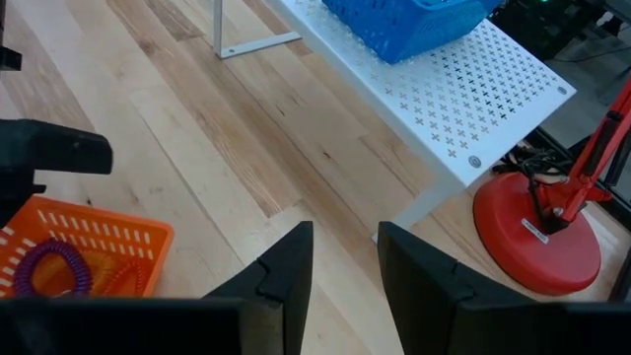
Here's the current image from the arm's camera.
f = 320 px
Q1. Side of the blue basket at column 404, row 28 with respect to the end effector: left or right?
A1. I'm going with right.

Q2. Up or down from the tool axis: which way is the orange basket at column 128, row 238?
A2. You'd move down.

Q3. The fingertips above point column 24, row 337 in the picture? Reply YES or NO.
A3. YES.

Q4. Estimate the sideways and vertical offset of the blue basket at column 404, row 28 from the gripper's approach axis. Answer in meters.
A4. You'd move 0.051 meters to the right and 0.076 meters up.

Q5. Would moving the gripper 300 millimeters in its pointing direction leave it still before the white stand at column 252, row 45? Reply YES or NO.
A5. YES.

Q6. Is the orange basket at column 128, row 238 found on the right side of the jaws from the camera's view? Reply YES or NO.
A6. NO.

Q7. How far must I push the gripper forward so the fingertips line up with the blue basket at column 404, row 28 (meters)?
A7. It's 0.153 meters.

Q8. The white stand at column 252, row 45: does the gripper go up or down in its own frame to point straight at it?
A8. To aim directly at the white stand at column 252, row 45, the end effector must shift, in its own frame, up.

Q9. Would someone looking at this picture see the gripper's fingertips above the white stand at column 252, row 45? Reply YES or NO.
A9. NO.

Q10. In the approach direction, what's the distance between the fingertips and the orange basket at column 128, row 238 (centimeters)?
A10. Roughly 10.8 centimeters.

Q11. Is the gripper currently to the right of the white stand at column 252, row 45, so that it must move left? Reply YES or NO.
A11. YES.

